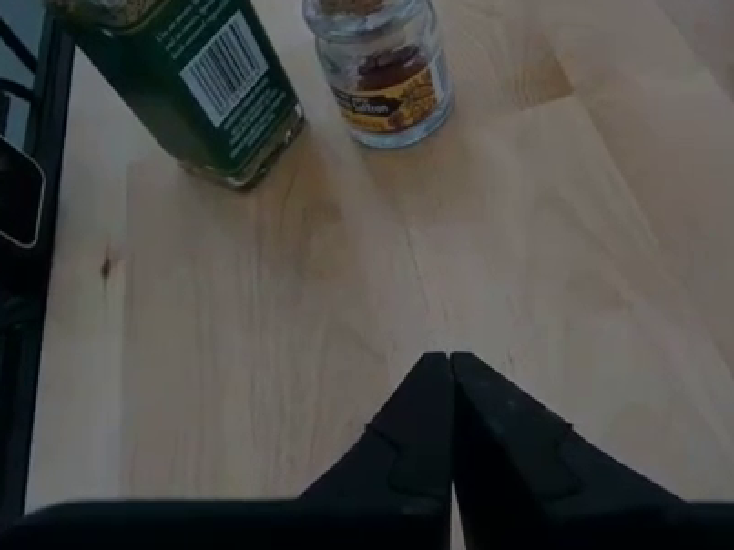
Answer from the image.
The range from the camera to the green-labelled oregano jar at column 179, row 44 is 18 centimetres.
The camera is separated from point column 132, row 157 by 25 centimetres.
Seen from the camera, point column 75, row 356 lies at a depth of 21 centimetres.
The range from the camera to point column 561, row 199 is 18 centimetres.
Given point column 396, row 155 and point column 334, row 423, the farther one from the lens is point column 396, row 155.
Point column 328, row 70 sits 20 centimetres from the camera.
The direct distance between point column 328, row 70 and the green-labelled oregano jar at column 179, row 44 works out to 5 centimetres.
